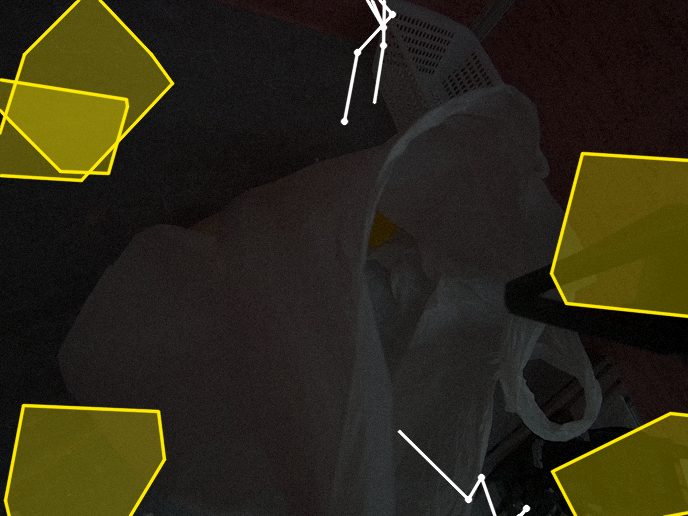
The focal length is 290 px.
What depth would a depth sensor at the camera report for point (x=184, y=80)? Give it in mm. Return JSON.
{"answer_mm": 375}

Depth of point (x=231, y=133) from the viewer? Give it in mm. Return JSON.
{"answer_mm": 378}

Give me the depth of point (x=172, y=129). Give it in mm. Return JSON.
{"answer_mm": 342}

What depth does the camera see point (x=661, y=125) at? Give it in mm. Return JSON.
{"answer_mm": 495}

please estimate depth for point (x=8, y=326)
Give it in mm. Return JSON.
{"answer_mm": 221}

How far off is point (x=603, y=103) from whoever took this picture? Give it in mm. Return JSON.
{"answer_mm": 552}

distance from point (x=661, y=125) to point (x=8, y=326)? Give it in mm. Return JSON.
{"answer_mm": 879}

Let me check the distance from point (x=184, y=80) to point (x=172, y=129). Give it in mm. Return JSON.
{"answer_mm": 81}

